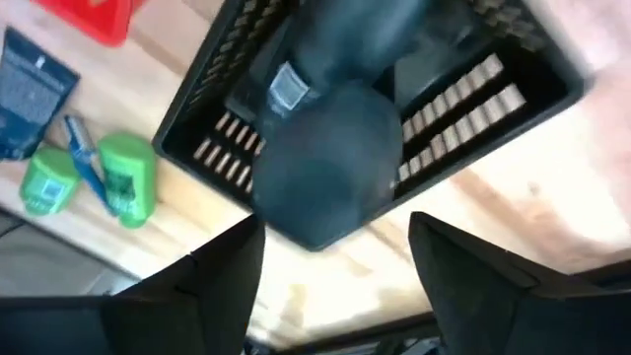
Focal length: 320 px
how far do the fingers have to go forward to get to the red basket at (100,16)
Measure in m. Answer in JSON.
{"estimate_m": 0.045}
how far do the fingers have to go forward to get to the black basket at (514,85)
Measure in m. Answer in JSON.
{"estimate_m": 0.029}
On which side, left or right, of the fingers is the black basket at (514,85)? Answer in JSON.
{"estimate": "right"}
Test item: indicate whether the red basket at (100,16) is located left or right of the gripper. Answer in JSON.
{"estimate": "left"}
